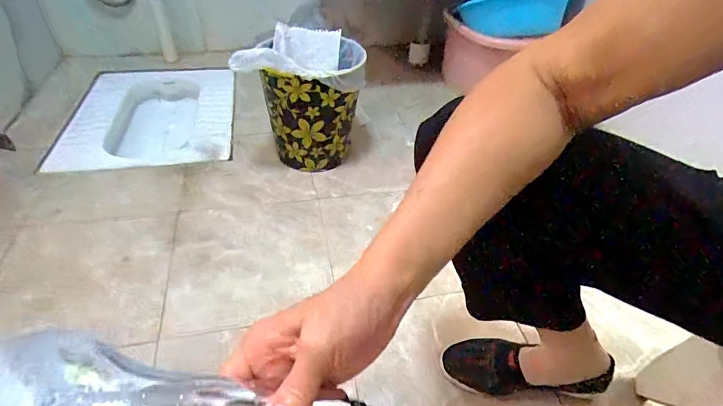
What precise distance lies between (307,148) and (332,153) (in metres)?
0.071

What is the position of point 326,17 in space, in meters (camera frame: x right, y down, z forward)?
(-0.149, -0.797, 1.745)

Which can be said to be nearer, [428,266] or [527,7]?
[428,266]

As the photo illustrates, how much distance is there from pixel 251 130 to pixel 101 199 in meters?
0.426

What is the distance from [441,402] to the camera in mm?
631

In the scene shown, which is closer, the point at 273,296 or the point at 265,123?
the point at 273,296

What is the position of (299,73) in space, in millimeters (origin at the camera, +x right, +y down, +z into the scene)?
(-125, -264, 826)

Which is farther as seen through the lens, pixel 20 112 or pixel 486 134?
pixel 20 112

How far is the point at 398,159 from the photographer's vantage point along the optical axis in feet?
3.603

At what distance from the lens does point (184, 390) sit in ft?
0.765

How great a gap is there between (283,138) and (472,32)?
635mm

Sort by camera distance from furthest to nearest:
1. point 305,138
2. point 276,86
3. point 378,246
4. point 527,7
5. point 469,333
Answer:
point 527,7, point 305,138, point 276,86, point 469,333, point 378,246

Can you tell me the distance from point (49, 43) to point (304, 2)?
2.918 feet

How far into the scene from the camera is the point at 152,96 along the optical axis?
1394 mm

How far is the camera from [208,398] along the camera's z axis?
0.774 feet

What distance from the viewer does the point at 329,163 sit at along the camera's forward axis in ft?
3.412

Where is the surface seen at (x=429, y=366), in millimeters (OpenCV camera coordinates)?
(114, 272, 676)

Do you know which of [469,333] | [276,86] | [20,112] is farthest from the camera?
[20,112]

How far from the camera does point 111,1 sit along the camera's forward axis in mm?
1425

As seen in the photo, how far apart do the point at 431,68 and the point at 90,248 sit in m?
1.098

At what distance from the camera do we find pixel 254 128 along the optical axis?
117.2 cm

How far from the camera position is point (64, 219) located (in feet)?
2.746

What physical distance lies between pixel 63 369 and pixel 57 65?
4.420ft
